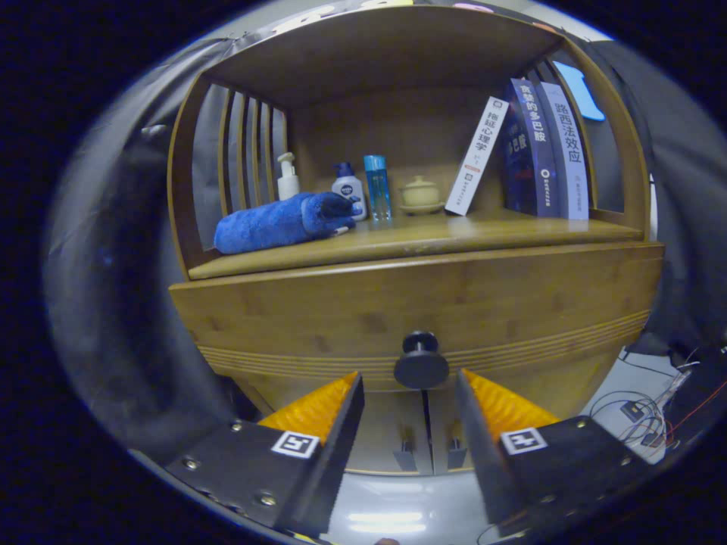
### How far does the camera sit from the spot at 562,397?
About 21.5 centimetres

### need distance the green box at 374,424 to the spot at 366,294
Not in the image

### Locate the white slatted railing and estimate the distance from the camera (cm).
Not in frame

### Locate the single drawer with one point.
527,295

